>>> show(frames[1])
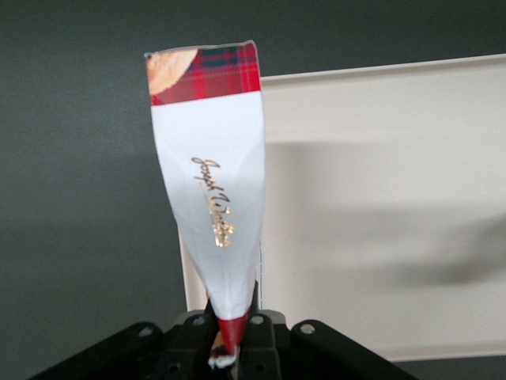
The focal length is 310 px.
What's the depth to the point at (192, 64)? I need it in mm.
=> 109
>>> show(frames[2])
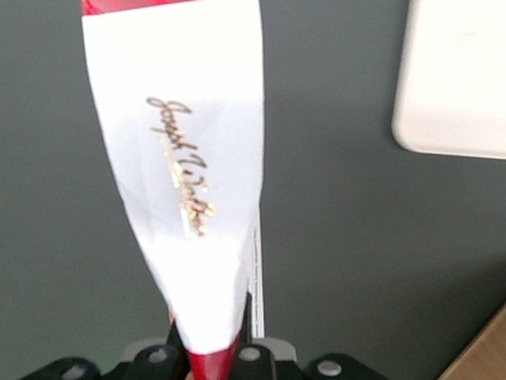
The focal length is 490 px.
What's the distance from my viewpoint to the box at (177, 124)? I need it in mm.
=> 115
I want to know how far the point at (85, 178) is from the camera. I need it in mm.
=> 594
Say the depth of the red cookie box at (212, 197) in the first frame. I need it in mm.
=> 113
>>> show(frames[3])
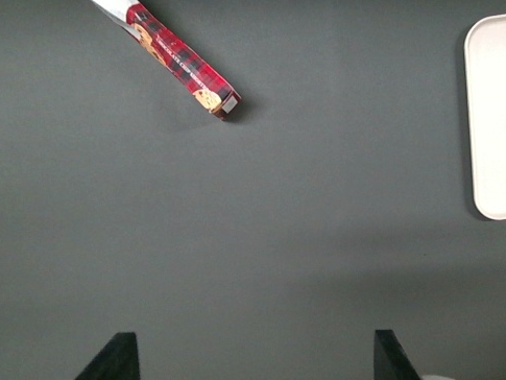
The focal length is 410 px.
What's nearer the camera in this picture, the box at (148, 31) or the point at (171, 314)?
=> box at (148, 31)
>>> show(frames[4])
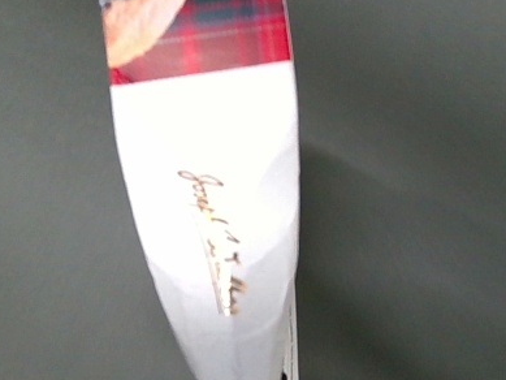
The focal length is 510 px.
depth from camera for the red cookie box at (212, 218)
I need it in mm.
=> 111
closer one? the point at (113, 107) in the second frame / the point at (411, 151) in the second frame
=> point at (113, 107) in the second frame
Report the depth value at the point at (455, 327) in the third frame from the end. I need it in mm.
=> 654
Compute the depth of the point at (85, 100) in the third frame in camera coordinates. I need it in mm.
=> 580
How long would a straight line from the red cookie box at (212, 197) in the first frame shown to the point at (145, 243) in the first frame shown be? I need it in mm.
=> 205
